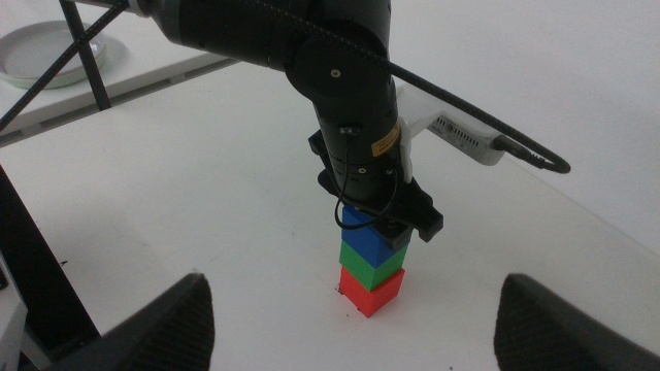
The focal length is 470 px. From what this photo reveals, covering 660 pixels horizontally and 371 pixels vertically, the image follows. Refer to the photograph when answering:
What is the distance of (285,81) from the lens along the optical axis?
32.30 inches

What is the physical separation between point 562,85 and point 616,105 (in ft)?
0.229

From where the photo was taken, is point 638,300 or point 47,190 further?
point 47,190

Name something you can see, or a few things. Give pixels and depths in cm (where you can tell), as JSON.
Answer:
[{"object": "white dish", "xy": [42, 57], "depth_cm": 80.3}, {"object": "dark stand leg", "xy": [30, 269]}]

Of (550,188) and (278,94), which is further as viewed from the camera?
(278,94)

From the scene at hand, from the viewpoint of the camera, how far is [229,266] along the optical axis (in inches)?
22.11

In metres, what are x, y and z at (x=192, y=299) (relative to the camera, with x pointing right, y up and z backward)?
(-0.029, -0.025, -0.100)

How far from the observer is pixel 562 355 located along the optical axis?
0.090 m

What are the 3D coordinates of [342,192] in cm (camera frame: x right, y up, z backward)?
(1.0, -0.6, -35.4)

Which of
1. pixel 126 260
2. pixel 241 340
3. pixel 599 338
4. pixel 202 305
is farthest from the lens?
pixel 126 260

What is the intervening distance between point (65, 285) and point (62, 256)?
4.2 cm

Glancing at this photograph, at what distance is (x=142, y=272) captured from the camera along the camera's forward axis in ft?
1.797

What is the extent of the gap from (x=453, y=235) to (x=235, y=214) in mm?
289

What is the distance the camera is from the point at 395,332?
20.45 inches

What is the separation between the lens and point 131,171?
0.654 m

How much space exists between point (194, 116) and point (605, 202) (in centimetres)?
61.4

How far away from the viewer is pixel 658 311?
56.8 centimetres

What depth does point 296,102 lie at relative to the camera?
78.3cm
